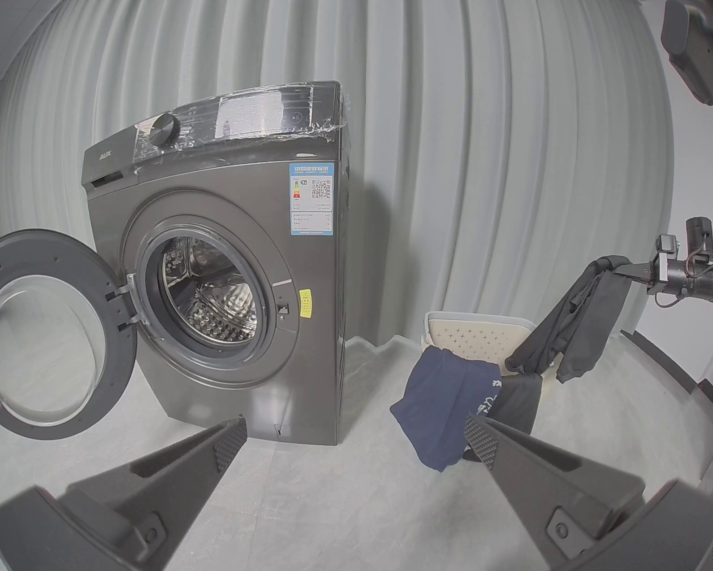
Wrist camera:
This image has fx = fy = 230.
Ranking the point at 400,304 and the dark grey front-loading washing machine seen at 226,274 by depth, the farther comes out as the point at 400,304.
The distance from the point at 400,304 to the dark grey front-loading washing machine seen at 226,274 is 73.5cm.
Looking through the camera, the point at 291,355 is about 44.8cm away.
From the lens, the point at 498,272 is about 98.7cm away.
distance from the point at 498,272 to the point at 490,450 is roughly 110.5cm
